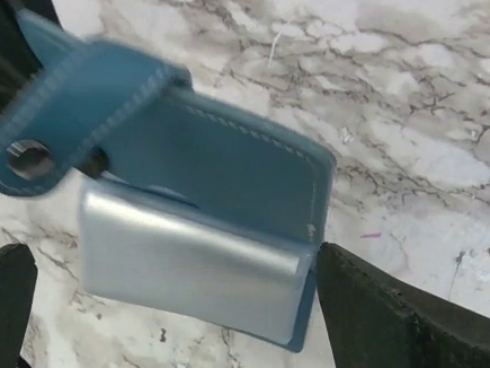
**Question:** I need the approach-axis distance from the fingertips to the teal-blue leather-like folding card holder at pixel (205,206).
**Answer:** 1.0in in the pointing direction.

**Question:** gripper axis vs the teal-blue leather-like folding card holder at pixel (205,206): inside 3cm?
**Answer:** Yes.

